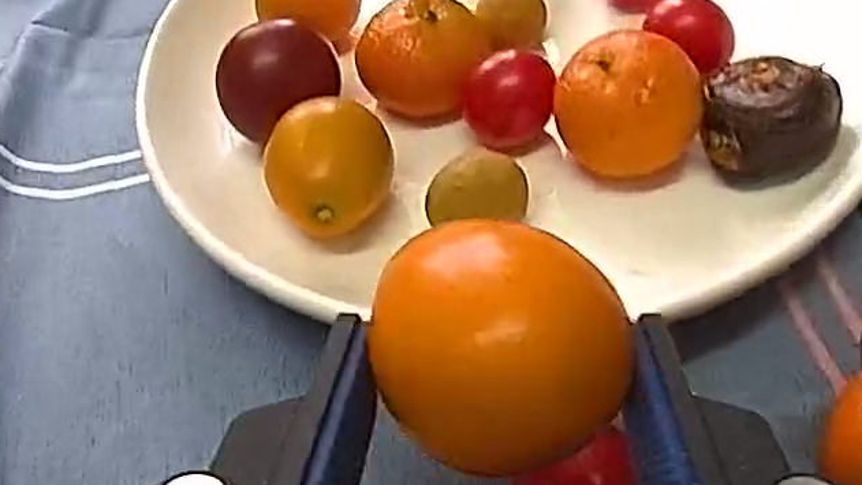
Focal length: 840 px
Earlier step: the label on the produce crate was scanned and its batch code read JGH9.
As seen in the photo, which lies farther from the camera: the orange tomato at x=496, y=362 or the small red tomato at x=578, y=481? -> the small red tomato
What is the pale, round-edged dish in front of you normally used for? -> It is a plate, normally used for serving or holding food.
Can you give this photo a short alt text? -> A gripper holds a round orange item in front of a cream plate of small, colourful fruits on a blue cloth.
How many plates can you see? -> I can see one plate.
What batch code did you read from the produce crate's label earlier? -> Batch code JGH9.
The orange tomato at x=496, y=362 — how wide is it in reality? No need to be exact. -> 33 mm
